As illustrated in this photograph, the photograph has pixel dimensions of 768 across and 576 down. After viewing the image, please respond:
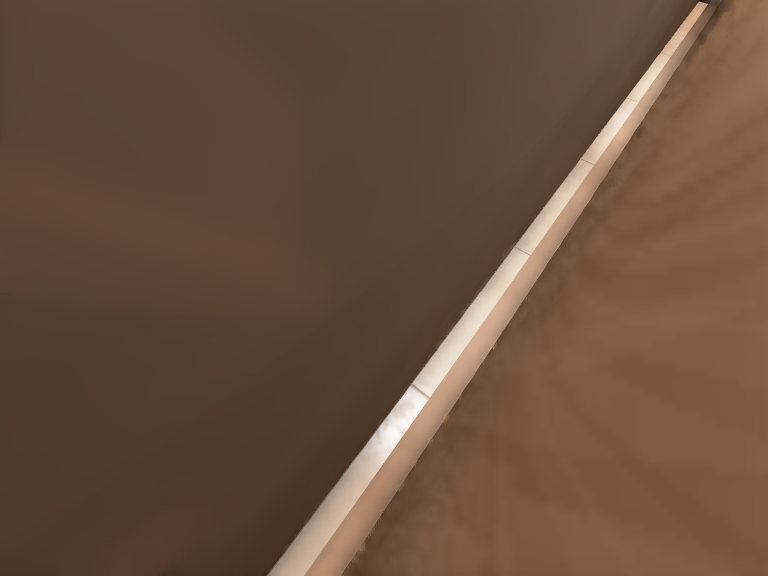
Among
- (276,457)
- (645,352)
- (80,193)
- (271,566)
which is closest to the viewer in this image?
(80,193)

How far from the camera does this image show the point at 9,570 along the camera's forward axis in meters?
0.083

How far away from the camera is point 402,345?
0.362 meters

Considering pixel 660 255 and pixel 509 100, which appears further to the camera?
pixel 509 100

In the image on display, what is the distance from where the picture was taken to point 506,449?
149mm

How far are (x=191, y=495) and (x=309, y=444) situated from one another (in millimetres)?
134

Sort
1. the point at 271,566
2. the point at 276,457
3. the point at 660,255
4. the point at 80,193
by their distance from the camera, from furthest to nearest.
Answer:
the point at 271,566
the point at 276,457
the point at 660,255
the point at 80,193

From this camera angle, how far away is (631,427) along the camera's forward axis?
73mm

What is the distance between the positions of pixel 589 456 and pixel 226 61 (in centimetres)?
11.8

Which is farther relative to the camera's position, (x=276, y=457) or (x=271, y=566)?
(x=271, y=566)

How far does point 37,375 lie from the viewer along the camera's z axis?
0.203 feet

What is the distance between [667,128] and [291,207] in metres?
0.466

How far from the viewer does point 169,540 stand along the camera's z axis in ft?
0.500

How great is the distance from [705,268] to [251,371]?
14.9 cm

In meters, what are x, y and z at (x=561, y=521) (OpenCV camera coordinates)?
(0.041, 0.054, 0.075)

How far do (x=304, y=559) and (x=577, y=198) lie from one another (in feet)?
3.829

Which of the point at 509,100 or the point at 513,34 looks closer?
the point at 513,34

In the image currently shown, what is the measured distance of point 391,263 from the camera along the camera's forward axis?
185mm

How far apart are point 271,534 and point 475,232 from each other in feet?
1.329

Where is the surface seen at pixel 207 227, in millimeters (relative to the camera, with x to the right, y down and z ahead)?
(-40, -14, 74)

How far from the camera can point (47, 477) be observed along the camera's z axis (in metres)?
0.077

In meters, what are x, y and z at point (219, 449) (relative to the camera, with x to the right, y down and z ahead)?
(-0.072, 0.071, 0.141)

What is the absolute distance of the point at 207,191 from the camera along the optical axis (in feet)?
0.225
